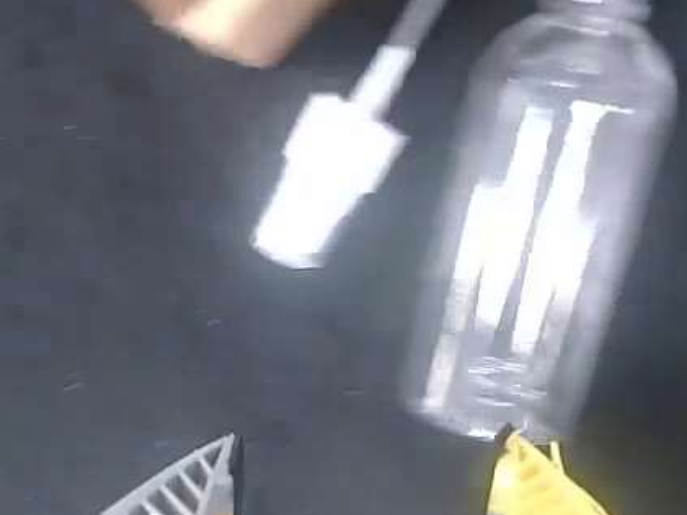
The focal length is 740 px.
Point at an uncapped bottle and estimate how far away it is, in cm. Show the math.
Location: (542, 228)
Edge pixels: (450, 169), (638, 223)
Size in the image = sqrt((638 - 450)^2 + (223 - 169)^2) = 196 px
Real size: about 5.3 cm
Distance from the camera = focal length * real size / size in the image = 740 * 5.3 / 196 = 20.0 cm
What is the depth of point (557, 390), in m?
0.214
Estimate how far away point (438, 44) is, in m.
0.201
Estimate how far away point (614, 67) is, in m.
0.194
